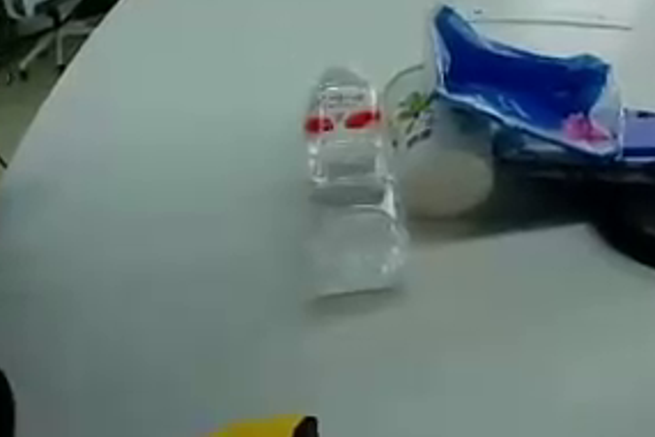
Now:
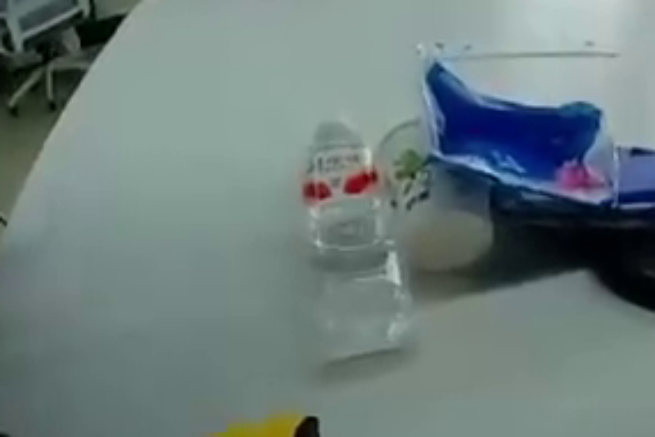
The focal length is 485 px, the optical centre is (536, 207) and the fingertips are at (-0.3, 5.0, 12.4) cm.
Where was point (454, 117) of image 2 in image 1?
[460, 58]
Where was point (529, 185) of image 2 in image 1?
[533, 130]
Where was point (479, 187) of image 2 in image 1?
[482, 128]
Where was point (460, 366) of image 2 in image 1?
[455, 309]
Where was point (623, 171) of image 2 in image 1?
[629, 129]
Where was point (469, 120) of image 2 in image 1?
[476, 64]
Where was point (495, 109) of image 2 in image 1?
[502, 55]
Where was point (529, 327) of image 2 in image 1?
[527, 275]
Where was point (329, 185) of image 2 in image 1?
[332, 119]
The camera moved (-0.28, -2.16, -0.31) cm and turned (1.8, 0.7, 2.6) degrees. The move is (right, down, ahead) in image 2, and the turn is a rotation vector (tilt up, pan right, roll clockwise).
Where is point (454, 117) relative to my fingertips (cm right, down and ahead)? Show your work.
In image 1: (460, 58)
Lens distortion: small
Corrected for the turn = (460, 58) rotated by (-1.8, -0.7, -2.6) degrees = (448, 78)
Disparity in y = 78 - 117 = -39 px
Pixels from centre = 78 - 207 = -129 px
Depth = (focal length × move down - pixels from centre × move ahead) / disparity = (485 × (-2.16) - (-129) × (-0.31)) / (-39) = (-1047.6 - 39.99) / (-39) = -1087.59 / (-39) = 27.9 cm
Right of the camera = (x - centre x) × depth / focal length = (454 - 536) × 27.9 / 485 = -4.7 cm
Down from the camera = (y - centre y) × depth / focal length = (117 - 207) × 27.9 / 485 = -5.2 cm
Offset = (right, down, depth) - fingertips = (-4.7, -5.2, 27.9) - (-0.3, 5.0, 12.4) = (-4.4, -10.2, 15.5) cm
If I closed now, would that point be between the fingertips? no
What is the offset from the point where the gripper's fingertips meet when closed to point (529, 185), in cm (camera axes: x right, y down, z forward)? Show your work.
In image 1: (533, 130)
Lens distortion: small
Corrected for the turn = (533, 130) rotated by (-1.8, -0.7, -2.6) degrees = (524, 146)
Disparity in y = 146 - 185 = -39 px
Pixels from centre = 146 - 207 = -61 px
Depth = (focal length × move down - pixels from centre × move ahead) / disparity = (485 × (-2.16) - (-61) × (-0.31)) / (-39) = (-1047.6 - 18.91) / (-39) = -1066.51 / (-39) = 27.3 cm
Right of the camera = (x - centre x) × depth / focal length = (529 - 536) × 27.3 / 485 = -0.4 cm
Down from the camera = (y - centre y) × depth / focal length = (185 - 207) × 27.3 / 485 = -1.2 cm
Offset = (right, down, depth) - fingertips = (-0.4, -1.2, 27.3) - (-0.3, 5.0, 12.4) = (-0.1, -6.2, 14.9) cm
If I closed now, would that point be between the fingertips? no
